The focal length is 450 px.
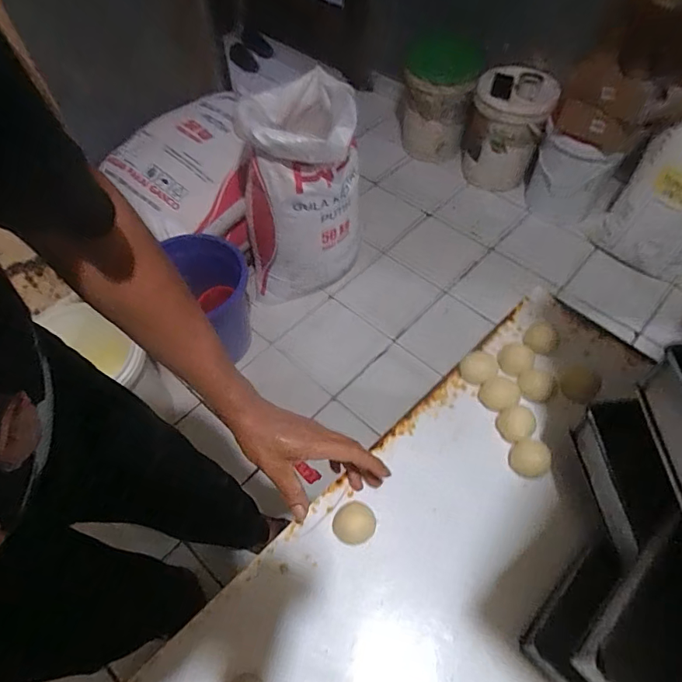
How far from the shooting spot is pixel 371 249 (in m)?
1.985

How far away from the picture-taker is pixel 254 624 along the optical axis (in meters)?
0.442

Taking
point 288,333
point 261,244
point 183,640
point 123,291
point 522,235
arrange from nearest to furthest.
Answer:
point 123,291 < point 183,640 < point 261,244 < point 288,333 < point 522,235

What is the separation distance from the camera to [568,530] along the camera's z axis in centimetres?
47.5

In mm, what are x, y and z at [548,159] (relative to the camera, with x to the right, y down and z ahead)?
(782, -677, 1772)

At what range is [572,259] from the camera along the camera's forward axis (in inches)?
71.98

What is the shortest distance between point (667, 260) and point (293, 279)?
1323 millimetres

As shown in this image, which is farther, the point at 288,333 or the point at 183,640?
the point at 288,333

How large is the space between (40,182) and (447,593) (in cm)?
51.1

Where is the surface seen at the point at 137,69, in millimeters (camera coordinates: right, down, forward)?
(-675, -889, 1551)

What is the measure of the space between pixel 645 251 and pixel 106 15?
6.404 feet

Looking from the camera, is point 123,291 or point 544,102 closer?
point 123,291

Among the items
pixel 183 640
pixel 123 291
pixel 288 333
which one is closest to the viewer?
pixel 123 291

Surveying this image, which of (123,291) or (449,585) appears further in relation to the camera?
(449,585)

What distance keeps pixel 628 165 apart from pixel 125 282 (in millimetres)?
1735

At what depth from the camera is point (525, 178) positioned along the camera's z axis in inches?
74.87

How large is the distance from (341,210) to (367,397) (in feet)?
2.088

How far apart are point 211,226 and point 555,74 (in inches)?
55.07

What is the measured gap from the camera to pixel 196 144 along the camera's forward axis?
158.2cm

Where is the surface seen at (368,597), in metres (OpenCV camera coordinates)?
(0.028, 0.269, 0.455)

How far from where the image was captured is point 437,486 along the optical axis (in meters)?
0.527

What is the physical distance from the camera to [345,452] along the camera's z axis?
466 millimetres

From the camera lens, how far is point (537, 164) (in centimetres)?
181.4
